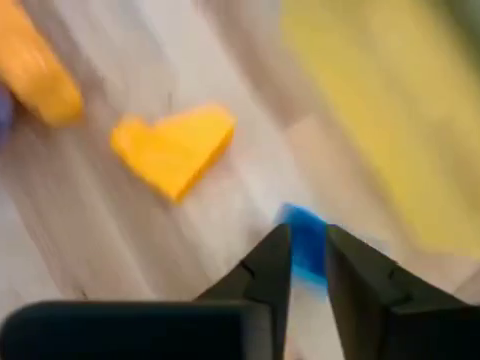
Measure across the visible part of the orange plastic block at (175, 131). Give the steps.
Real size ≈ 5.4 cm
Edge pixels: (138, 174), (196, 109)
Size in pixels = √((196 − 138)² + (174 − 109)²) = 87 px
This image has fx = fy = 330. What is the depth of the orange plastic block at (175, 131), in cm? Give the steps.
Depth = focal length × real size / size in pixels = 330 × 5.4 / 87 = 20.5 cm
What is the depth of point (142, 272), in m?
0.206
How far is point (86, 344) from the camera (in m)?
0.037
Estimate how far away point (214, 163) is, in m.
0.234
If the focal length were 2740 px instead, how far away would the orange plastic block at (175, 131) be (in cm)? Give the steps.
Depth = focal length × real size / size in pixels = 2740 × 5.4 / 87 = 170.1 cm
